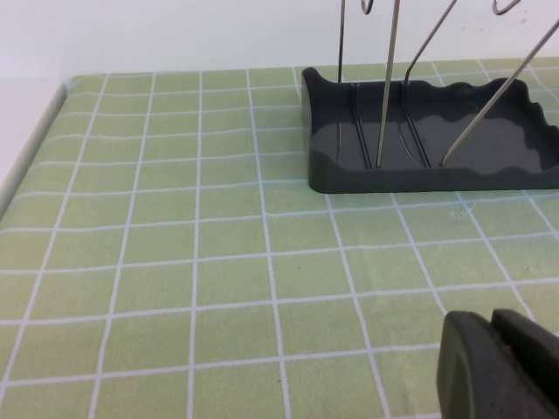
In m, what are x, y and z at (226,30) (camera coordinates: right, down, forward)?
(-0.055, -0.207, 0.588)

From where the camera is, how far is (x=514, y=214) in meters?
0.400

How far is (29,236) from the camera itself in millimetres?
396

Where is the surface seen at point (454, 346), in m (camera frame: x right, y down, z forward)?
(0.034, 0.025, 0.103)

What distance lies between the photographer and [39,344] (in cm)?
31.9

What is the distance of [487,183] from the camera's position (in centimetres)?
41.8

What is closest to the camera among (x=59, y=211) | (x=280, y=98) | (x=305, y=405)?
(x=305, y=405)

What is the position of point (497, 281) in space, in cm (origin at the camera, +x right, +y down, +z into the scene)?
(14.4, 4.2, 34.7)

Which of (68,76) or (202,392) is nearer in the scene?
(202,392)

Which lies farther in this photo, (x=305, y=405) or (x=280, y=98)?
(x=280, y=98)

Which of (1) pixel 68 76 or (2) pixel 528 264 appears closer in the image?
(2) pixel 528 264

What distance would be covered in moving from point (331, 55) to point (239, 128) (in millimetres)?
170

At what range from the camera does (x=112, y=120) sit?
53.2 centimetres

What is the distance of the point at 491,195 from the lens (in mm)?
418

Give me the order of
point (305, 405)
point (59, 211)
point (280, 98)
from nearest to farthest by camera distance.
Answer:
point (305, 405) < point (59, 211) < point (280, 98)

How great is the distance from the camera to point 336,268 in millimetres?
361

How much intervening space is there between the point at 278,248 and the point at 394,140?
0.182 metres

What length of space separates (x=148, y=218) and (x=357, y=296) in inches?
6.84

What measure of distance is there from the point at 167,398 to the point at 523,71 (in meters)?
0.521

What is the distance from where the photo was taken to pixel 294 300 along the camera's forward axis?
340 millimetres

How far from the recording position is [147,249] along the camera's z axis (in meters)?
0.382

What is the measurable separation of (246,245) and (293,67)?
0.309 meters

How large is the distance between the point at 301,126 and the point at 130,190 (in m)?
0.177
